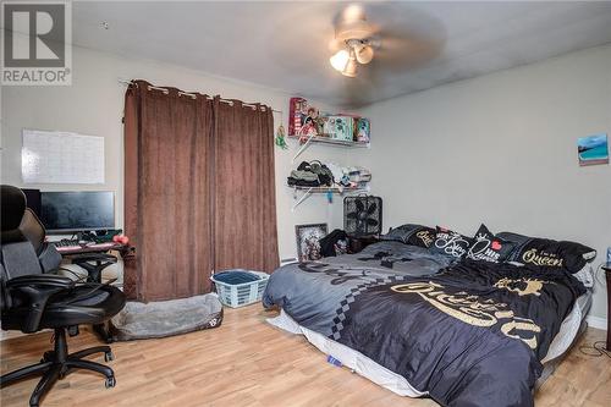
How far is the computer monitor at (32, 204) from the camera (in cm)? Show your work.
Edge pixels: (29, 188), (39, 217)
True span ~ 23.7 cm
Span in the image = sqrt((39 - 29)**2 + (217 - 188)**2) = 31 px
Focal length ~ 340 px
Depth = focal length * true span / span in the image = 340 * 23.7 / 31 = 259.9 cm
